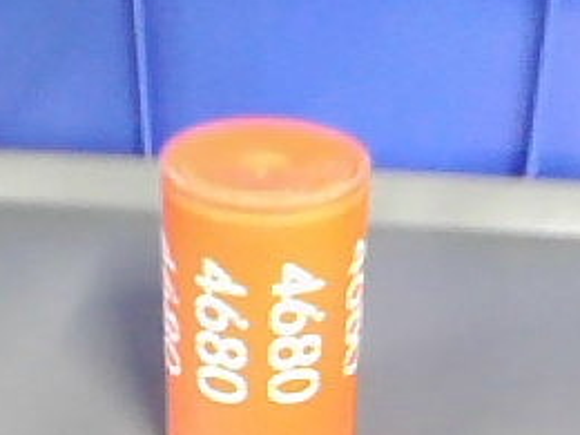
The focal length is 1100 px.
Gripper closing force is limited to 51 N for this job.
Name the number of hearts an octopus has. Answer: An octopus has three hearts.
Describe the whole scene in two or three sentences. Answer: An orange cylinder with white numbers printed around its side stands upright on a gray surface. Behind it is a blue panel with vertical lines, with a lighter gray band along its base. The image is somewhat blurry.
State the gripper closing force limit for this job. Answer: 51 N
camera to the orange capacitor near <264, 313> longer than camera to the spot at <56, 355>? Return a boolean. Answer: false
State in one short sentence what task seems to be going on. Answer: The camera seems to be viewing an upright cylinder, perhaps to inspect it or pick it up.
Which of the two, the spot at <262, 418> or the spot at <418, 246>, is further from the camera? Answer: the spot at <418, 246>
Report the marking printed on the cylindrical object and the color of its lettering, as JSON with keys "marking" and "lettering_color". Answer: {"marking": "4680", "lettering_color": "white"}
